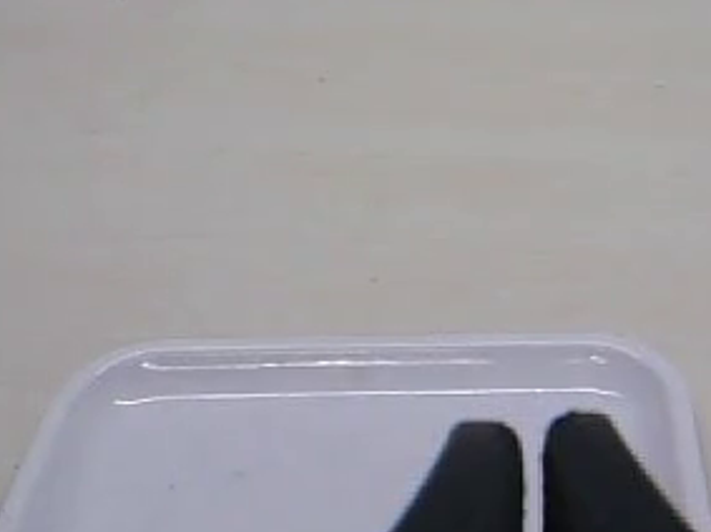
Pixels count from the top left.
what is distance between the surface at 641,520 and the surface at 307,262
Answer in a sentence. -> The segment joining the surface at 641,520 and the surface at 307,262 has a length of 14.7 inches.
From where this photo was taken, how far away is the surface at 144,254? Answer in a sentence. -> The picture puts the surface at 144,254 at a depth of 18.7 inches.
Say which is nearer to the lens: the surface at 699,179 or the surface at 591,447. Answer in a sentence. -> In the comparison between the surface at 699,179 and the surface at 591,447, the closer to the camera is the surface at 591,447.
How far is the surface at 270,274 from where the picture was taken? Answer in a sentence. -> The distance from the camera to the surface at 270,274 is 18.1 inches.
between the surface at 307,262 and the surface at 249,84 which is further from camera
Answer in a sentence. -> Comparing the surface at 249,84 and the surface at 307,262, the more distant object is the surface at 249,84.
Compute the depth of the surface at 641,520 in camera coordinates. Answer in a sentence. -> Looking through the camera, the surface at 641,520 is about 3.6 inches away.
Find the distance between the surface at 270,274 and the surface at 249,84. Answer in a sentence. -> Taking depth into account, the surface at 270,274 and the surface at 249,84 are 5.8 inches apart.
